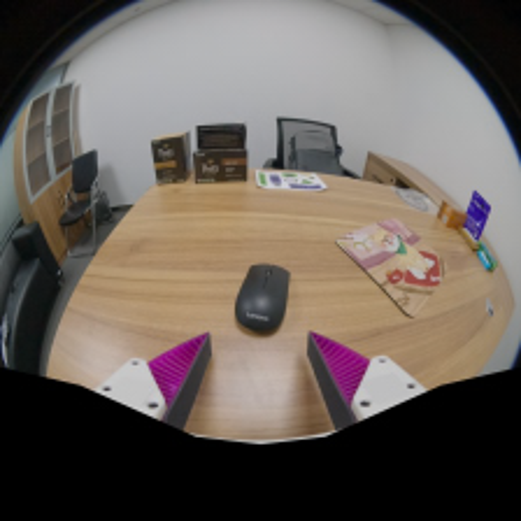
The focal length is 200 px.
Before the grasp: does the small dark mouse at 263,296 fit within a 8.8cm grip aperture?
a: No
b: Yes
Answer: b: Yes
